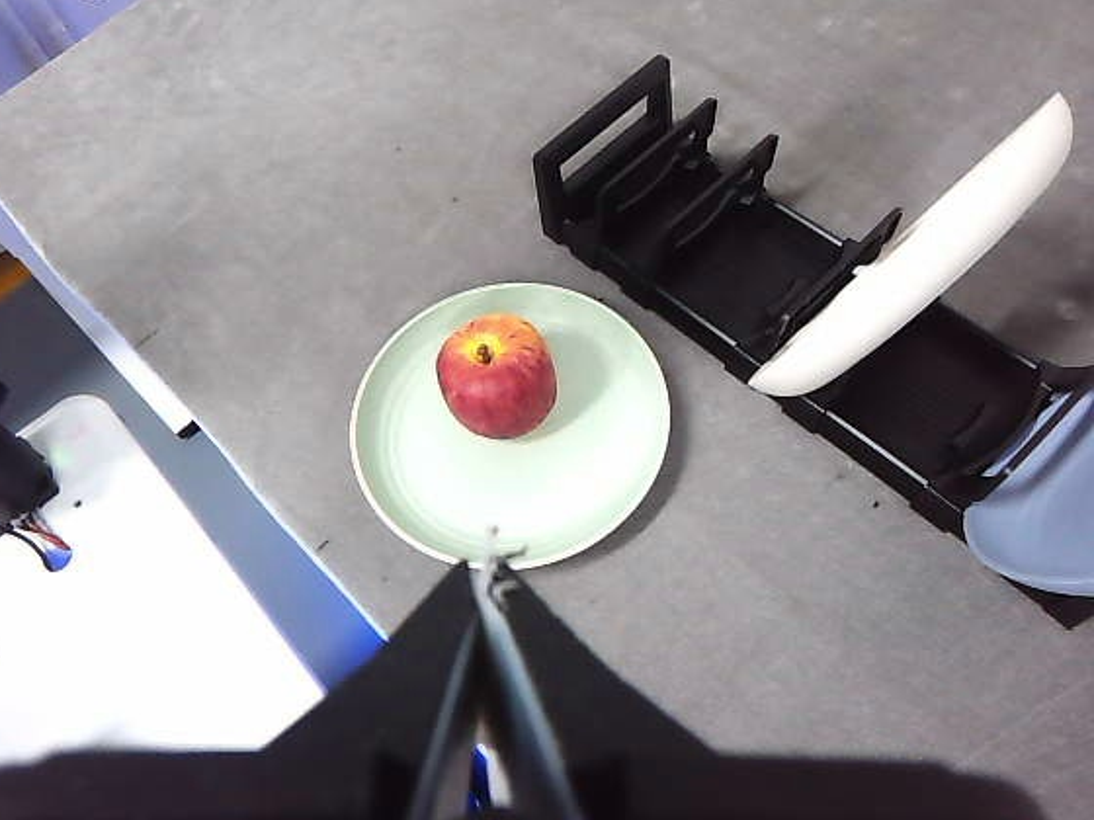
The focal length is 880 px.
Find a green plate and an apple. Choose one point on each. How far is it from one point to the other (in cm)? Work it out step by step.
Green plate: at (557, 485), depth ~ 54.5 cm
Apple: at (497, 371), depth ~ 50.6 cm
Difference in the image plane ~ 7.8 cm
Depth difference = 54.5 - 50.6 = 3.9 cm
Straight-line distance = sqrt(difference in the image plane**2 + depth difference**2) = sqrt(7.8**2 + 3.9**2) = 8.7 cm
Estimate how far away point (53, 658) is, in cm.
54.1
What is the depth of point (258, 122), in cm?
73.7
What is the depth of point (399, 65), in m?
0.744
